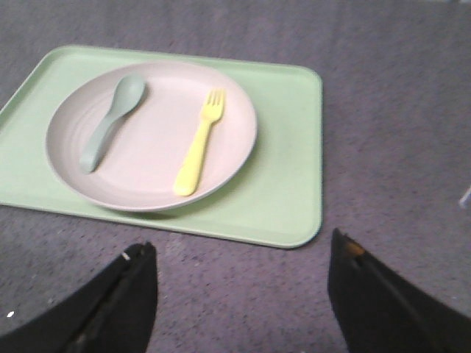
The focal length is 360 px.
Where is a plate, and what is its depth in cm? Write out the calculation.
Location: (133, 179)
Edges: (47, 155), (255, 117)
Size in the image = sqrt((255 - 47)^2 + (155 - 117)^2) = 211 px
Actual size ≈ 22.0 cm
Distance = focal length * actual size / size in the image = 360 * 22.0 / 211 = 37.5 cm
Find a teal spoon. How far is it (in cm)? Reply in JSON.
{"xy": [129, 88], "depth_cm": 44.7}
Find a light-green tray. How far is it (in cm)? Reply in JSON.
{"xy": [270, 204], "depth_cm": 36.3}
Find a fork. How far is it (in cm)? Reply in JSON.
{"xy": [187, 180], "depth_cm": 37.1}
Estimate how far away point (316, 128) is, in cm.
42.1
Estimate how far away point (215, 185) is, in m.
0.347
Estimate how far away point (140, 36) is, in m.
0.552
